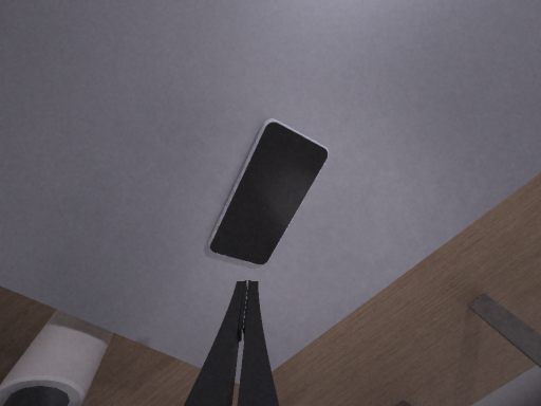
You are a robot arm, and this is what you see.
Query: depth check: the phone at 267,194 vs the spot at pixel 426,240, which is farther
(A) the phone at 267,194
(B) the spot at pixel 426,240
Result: (B)
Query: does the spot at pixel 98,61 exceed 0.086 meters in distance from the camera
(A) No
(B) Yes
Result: (B)
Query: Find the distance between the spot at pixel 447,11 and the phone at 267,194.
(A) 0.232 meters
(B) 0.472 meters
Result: (A)
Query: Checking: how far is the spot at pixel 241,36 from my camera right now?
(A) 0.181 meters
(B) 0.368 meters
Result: (A)
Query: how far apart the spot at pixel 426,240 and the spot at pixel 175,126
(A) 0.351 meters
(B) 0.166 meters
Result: (A)
